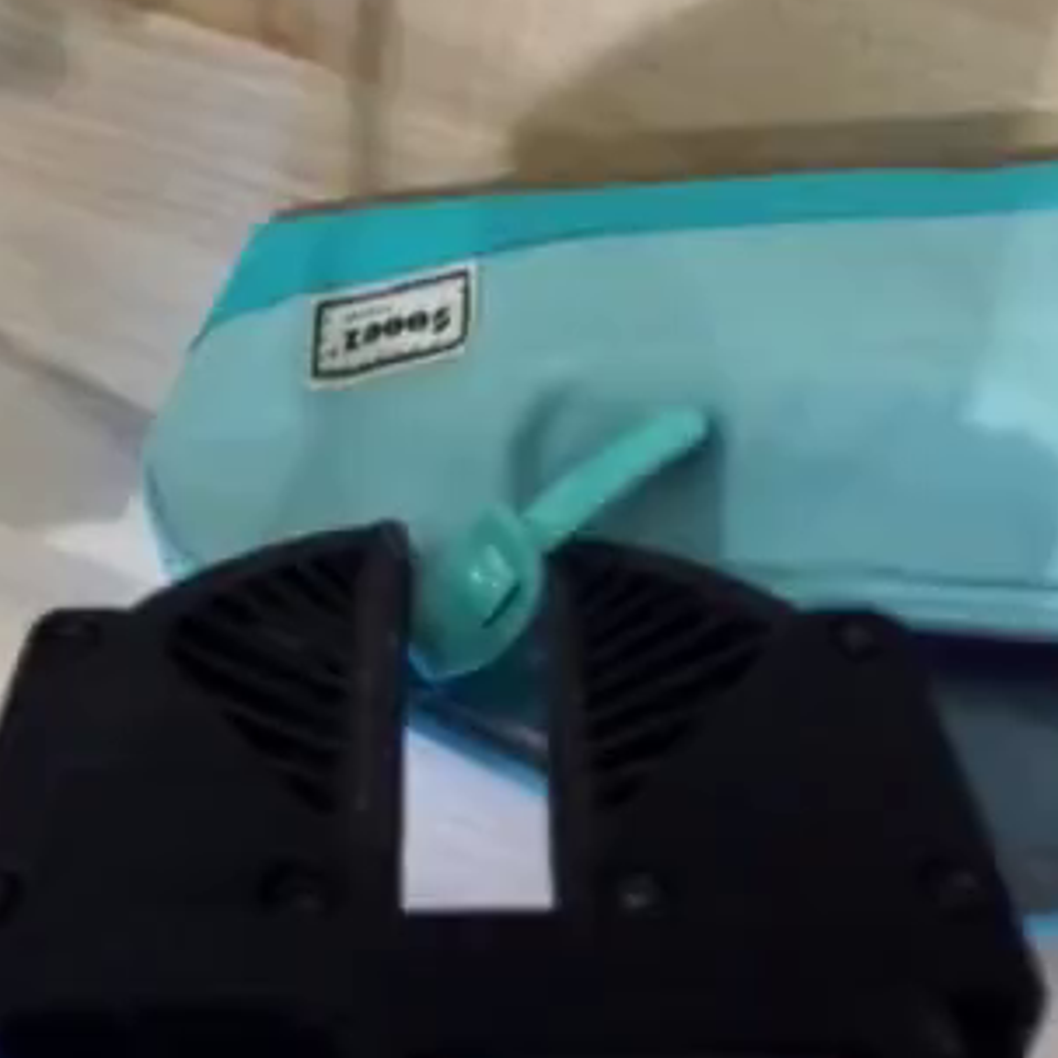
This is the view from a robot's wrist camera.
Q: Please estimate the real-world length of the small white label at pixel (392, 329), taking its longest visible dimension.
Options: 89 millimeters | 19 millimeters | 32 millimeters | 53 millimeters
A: 32 millimeters
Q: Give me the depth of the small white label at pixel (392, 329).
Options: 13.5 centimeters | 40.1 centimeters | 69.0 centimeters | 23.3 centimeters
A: 23.3 centimeters
